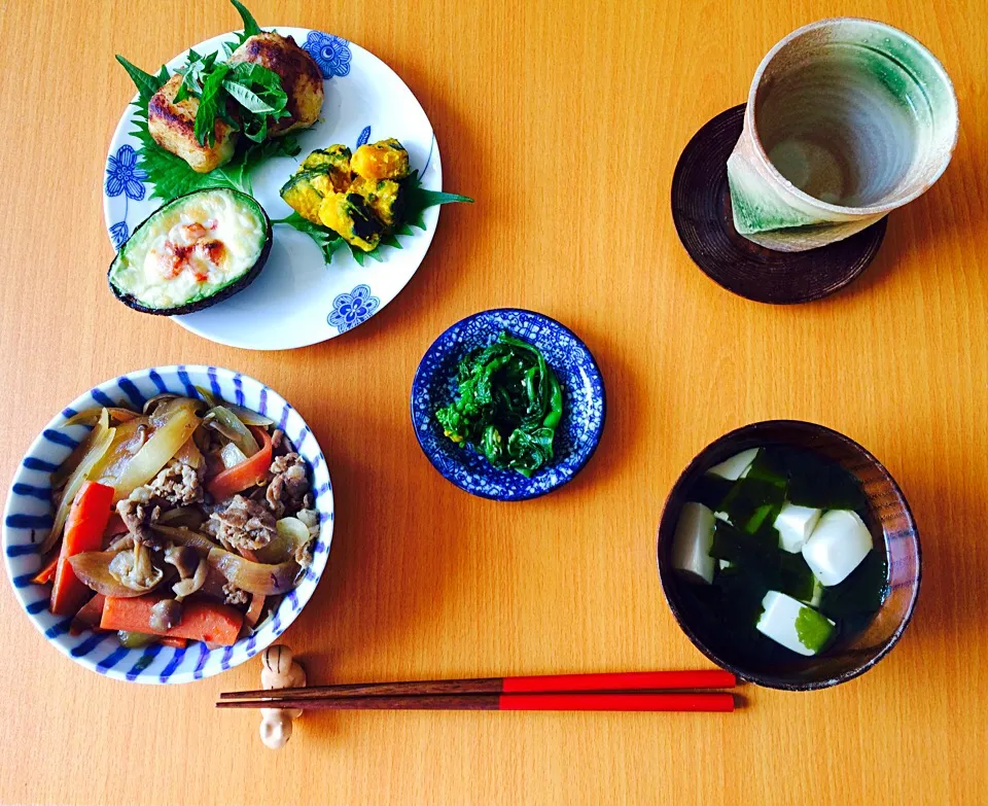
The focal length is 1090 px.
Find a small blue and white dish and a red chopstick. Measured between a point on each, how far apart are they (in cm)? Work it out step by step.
Small blue and white dish: at (568, 429), depth ≈ 48.4 cm
Red chopstick: at (516, 686), depth ≈ 47.0 cm
Difference in the image plane ≈ 11.3 cm
Depth difference = 48.4 - 47.0 = 1.4 cm
Total distance = √(difference in the image plane² + depth difference²) = √(11.3² + 1.4²) = 11.4 cm
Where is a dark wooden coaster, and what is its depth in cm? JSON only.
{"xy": [740, 252], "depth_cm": 48.9}
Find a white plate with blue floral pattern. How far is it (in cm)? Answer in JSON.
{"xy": [294, 257], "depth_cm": 50.8}
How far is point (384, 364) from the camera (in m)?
0.503
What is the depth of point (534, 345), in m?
0.489
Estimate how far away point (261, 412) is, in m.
0.473
